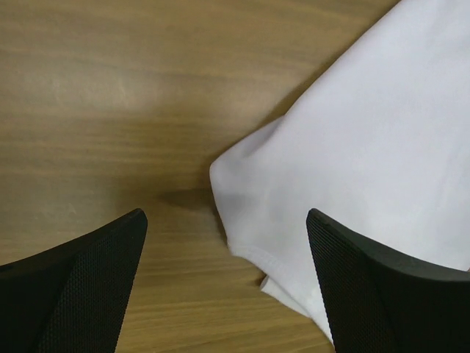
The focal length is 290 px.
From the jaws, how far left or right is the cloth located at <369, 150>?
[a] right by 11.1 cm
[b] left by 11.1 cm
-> a
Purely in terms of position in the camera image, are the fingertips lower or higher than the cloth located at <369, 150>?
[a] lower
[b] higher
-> a
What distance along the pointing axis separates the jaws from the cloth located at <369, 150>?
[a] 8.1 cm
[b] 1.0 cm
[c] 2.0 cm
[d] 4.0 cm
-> a
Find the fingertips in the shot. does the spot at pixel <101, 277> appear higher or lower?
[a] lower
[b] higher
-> a
